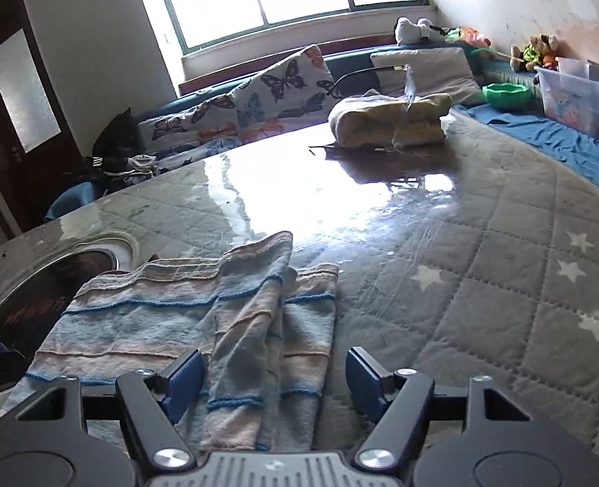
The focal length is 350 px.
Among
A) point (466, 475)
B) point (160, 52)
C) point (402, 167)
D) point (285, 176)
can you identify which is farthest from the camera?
point (160, 52)

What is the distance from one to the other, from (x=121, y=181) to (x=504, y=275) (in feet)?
5.47

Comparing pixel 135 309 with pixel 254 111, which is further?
pixel 254 111

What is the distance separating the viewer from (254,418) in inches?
4.94

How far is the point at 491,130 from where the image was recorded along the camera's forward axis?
0.41 metres

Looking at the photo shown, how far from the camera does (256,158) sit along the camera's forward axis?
0.51m

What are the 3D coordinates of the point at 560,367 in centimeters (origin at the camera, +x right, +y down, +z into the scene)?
(13.3, 5.8, 13.1)

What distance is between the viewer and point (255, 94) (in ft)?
5.84

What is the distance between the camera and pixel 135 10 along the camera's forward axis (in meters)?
1.62

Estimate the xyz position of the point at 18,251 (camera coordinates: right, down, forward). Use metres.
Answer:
(-0.535, 0.004, 0.513)

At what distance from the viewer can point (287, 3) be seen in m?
2.34

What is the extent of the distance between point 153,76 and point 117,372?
2.18 metres

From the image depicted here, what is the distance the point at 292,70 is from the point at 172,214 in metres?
1.63

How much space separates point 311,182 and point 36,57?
8.078 ft

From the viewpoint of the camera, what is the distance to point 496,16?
5.384 ft

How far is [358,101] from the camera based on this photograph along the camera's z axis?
1.630ft

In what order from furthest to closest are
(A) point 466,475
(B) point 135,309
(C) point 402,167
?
(C) point 402,167 > (B) point 135,309 > (A) point 466,475

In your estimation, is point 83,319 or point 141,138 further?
point 141,138

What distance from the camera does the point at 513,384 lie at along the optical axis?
5.30 inches

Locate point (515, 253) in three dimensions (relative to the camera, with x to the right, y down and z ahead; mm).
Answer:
(149, 4, 209)

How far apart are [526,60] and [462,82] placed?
0.42 metres

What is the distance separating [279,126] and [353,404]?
1.78 m

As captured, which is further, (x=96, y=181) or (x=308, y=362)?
(x=96, y=181)
